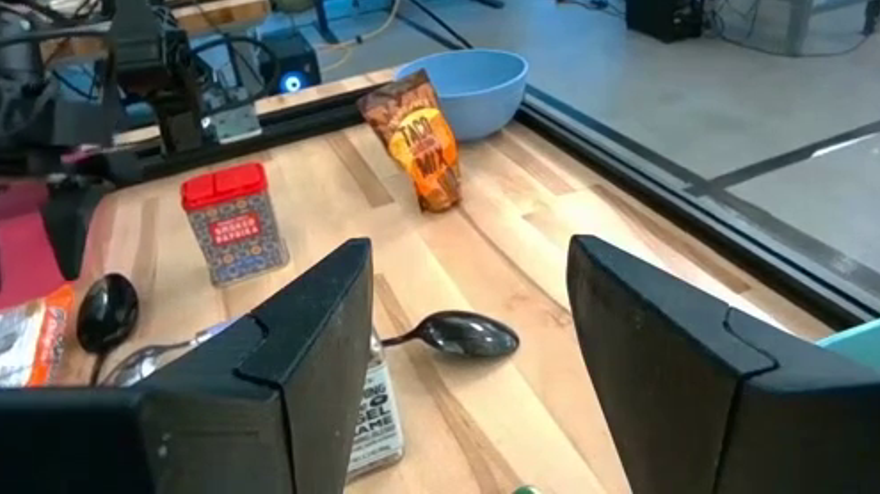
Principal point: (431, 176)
Operator: How many millimeters is the small orange-brown packet from the camera along each axis? The axes are x right, y down, z forward; give signed x, y, z.
Robot: [-23, -51, 510]
